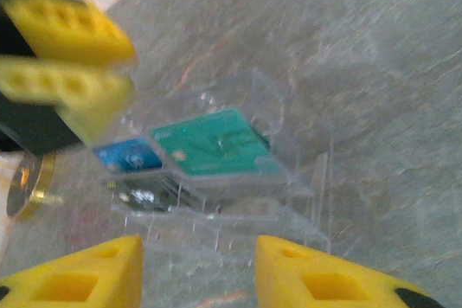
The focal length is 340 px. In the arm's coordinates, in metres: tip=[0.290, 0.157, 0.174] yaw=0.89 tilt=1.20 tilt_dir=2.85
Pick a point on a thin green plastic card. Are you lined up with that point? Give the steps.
Thin green plastic card: pixel (216, 143)
Spot straight below the gripper: (400, 297)
Error right in the picture: about -0.059 m
Error up in the picture: about 0.090 m
Picture right, in the arm's axes = (cos(yaw), sin(yaw)) = (cos(0.89), sin(0.89)) = (0.629, 0.777)
Picture up, in the arm's axes = (-sin(yaw), cos(yaw)) = (-0.777, 0.629)
Move = error right * picture right + error up * picture up = -0.059 * (0.629, 0.777) + 0.090 * (-0.777, 0.629) = (-0.107, 0.011) m
New position = tip + move = (0.290, 0.157) + (-0.107, 0.011) = (0.183, 0.168) m
Distance to move = sqrt((-0.107)^2 + 0.011^2) = 0.108 m
Lined up (within 0.02 m)? 0.108 >= 0.02, so no
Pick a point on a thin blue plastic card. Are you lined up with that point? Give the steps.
Thin blue plastic card: pixel (127, 156)
Spot straight below the gripper: (400, 297)
Error right in the picture: about -0.158 m
Error up in the picture: about 0.117 m
Picture right, in the arm's axes = (cos(yaw), sin(yaw)) = (cos(0.89), sin(0.89)) = (0.629, 0.777)
Picture up, in the arm's axes = (-sin(yaw), cos(yaw)) = (-0.777, 0.629)
Move = error right * picture right + error up * picture up = -0.158 * (0.629, 0.777) + 0.117 * (-0.777, 0.629) = (-0.190, -0.049) m
New position = tip + move = (0.290, 0.157) + (-0.190, -0.049) = (0.100, 0.108) m
Distance to move = sqrt((-0.190)^2 + (-0.049)^2) = 0.196 m
Lined up (within 0.02 m)? 0.196 >= 0.02, so no
